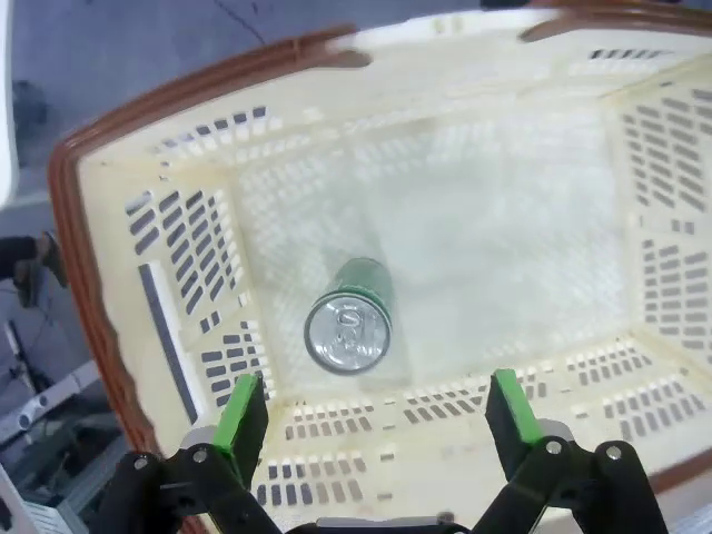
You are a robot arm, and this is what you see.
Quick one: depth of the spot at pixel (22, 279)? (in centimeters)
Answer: Around 132.4cm
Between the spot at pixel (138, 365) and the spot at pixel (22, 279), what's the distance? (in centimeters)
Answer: Around 174.4cm
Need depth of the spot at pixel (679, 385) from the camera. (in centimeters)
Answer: Around 23.1cm
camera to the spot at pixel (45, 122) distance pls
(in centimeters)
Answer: Around 124.4cm
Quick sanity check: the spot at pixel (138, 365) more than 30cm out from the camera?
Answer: No
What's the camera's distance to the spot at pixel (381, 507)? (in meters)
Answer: Around 0.215m
